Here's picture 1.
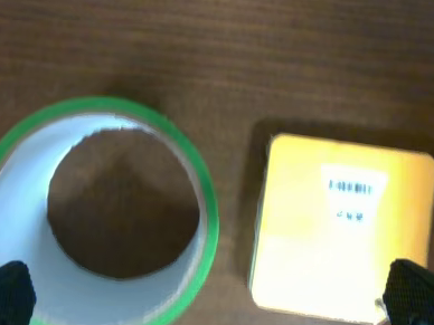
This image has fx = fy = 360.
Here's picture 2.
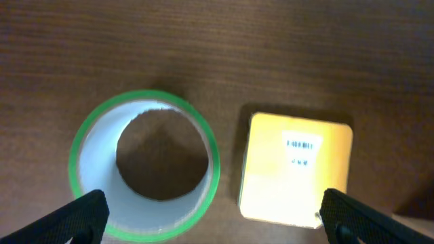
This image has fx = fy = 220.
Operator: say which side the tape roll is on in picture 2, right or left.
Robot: Left
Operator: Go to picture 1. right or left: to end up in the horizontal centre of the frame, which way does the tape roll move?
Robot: Right
